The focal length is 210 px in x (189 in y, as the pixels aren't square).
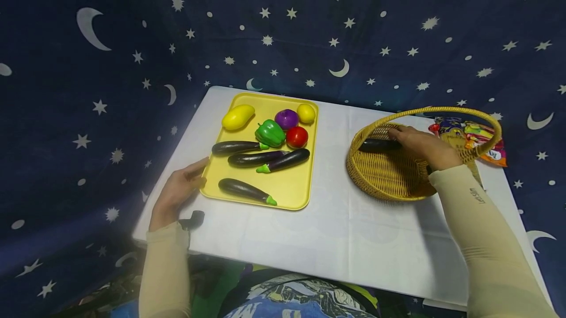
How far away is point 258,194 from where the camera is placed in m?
0.544

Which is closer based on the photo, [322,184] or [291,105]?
[322,184]

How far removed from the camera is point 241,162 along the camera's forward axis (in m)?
0.594

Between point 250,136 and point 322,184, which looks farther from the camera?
point 250,136

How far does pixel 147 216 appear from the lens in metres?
0.549

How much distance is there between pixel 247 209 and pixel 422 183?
501 mm

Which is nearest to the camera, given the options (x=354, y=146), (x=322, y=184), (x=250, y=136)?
(x=354, y=146)

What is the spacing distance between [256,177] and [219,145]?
151 mm

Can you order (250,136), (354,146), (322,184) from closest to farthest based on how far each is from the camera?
(354,146), (322,184), (250,136)

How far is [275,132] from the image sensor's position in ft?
1.982

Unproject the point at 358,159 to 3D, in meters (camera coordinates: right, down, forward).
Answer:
(0.236, 0.001, 0.631)

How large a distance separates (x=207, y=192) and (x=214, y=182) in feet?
0.120

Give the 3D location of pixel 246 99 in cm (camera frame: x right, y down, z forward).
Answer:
(-12.2, -23.4, 72.9)

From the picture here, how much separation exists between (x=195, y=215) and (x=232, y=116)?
1.097 ft

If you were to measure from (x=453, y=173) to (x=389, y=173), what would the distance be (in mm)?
191

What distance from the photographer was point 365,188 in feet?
1.798

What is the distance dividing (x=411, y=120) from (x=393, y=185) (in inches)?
12.43

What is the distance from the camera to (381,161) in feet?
2.045

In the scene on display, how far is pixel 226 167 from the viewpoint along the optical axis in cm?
58.8

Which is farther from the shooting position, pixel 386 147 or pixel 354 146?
pixel 386 147

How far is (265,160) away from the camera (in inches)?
23.54

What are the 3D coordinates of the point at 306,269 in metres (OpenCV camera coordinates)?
(0.061, 0.294, 0.493)

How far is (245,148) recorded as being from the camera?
2.007 feet
